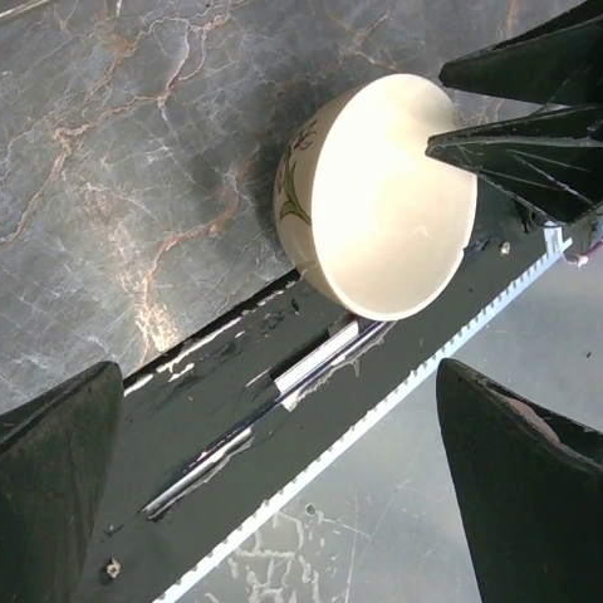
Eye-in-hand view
From the end effector fingertips to the bowl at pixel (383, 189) it is 17 centimetres.
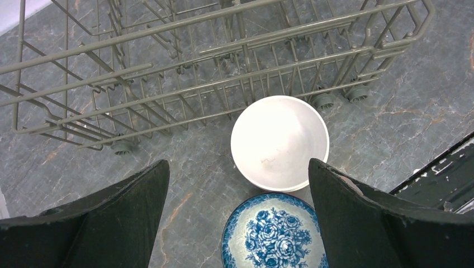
From the end effector fingertips to the round blue-and-white patterned bowl at pixel (274, 237) it is 19 centimetres.
